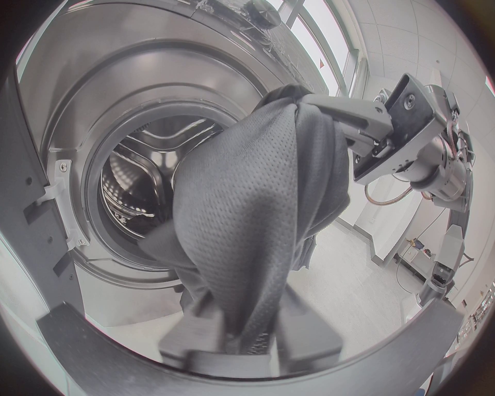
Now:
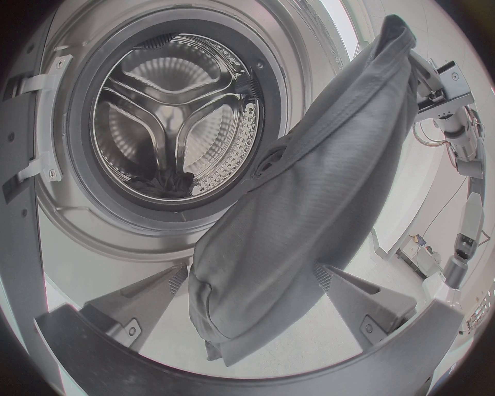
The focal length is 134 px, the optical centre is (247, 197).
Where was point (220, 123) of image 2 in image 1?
hidden
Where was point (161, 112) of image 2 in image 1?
[156, 156]
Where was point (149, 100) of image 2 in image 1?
[145, 147]
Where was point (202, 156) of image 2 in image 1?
hidden
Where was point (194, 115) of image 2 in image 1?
[186, 156]
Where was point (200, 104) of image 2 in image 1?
[191, 145]
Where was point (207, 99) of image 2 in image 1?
[197, 140]
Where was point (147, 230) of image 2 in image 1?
[156, 268]
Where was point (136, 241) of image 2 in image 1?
[148, 276]
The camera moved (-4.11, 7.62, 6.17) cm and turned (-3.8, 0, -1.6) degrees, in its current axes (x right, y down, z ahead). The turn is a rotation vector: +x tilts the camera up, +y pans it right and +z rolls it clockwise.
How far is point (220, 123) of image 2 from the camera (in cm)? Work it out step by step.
Match in image 1: hidden, so can't triangulate
Depth ≈ 44.5 cm
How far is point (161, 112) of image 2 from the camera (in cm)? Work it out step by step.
Match in image 1: (156, 156)
Lens distortion: too large to triangulate
Depth ≈ 29.2 cm
